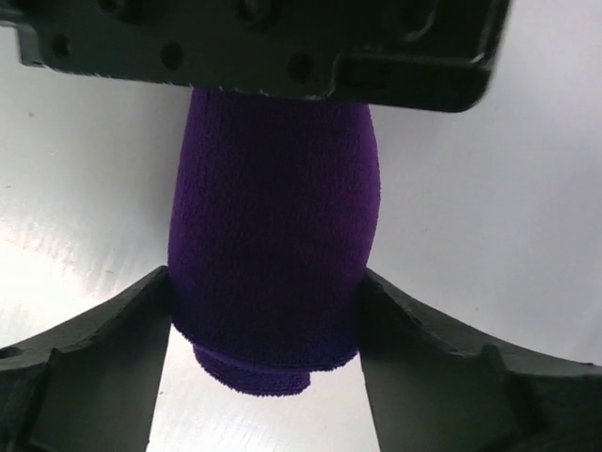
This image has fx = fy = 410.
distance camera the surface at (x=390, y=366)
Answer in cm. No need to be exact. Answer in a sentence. The surface at (x=390, y=366) appears at a camera distance of 10 cm.
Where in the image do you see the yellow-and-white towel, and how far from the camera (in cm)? I don't see any yellow-and-white towel in this image.
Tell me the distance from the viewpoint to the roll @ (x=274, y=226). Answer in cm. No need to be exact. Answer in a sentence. Relative to the camera, the roll @ (x=274, y=226) sits at a depth of 11 cm.
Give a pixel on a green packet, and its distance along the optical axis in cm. I don't see any green packet in this image.
